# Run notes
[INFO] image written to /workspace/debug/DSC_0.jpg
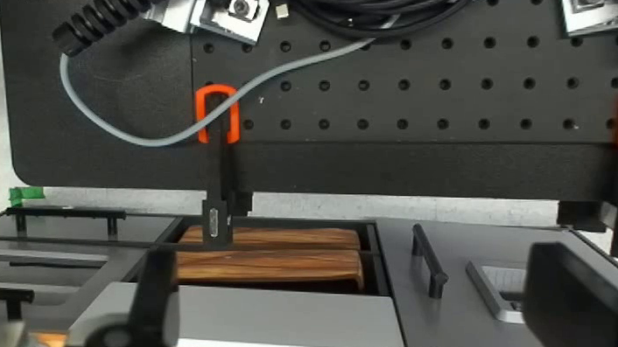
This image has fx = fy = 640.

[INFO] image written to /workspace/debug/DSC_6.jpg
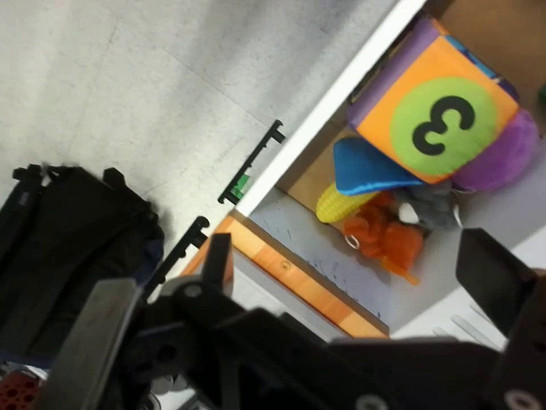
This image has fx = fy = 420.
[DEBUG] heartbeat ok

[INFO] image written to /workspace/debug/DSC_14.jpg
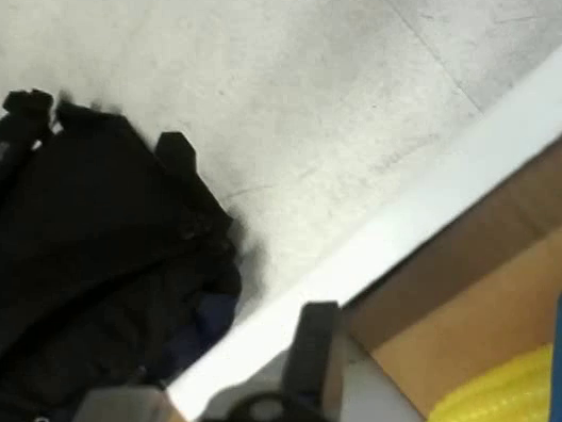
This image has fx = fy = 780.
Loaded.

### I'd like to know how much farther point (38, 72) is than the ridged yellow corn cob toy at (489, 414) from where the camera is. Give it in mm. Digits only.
919

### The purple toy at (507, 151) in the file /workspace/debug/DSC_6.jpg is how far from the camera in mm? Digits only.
295

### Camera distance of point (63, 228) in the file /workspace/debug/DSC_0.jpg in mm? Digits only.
1063

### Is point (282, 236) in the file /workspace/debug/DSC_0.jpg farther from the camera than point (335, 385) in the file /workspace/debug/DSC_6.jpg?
Yes

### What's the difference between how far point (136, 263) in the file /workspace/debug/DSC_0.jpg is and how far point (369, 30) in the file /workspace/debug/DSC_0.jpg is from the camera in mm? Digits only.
488

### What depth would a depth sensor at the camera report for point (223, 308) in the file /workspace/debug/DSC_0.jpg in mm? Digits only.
726

